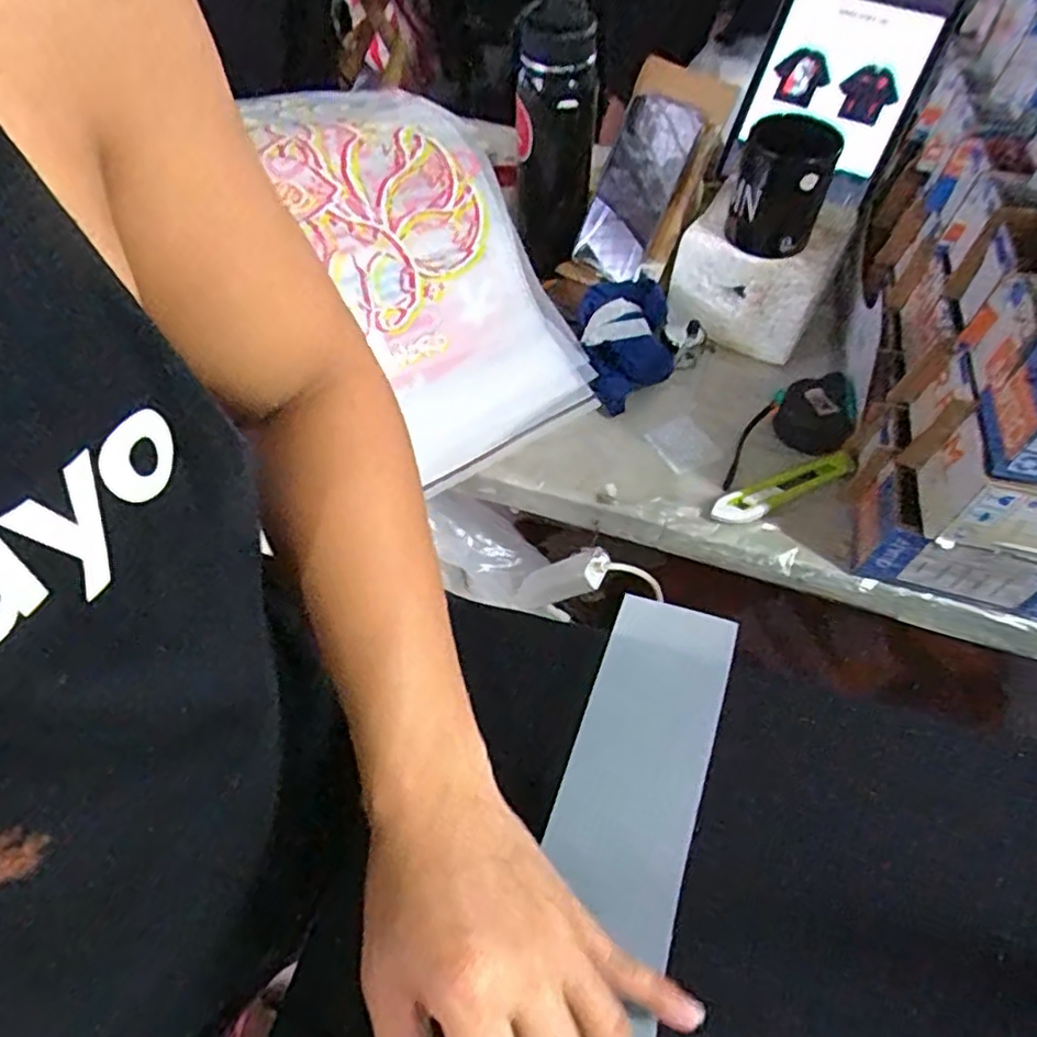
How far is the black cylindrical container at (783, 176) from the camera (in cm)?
64.3
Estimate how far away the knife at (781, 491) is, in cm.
63.2
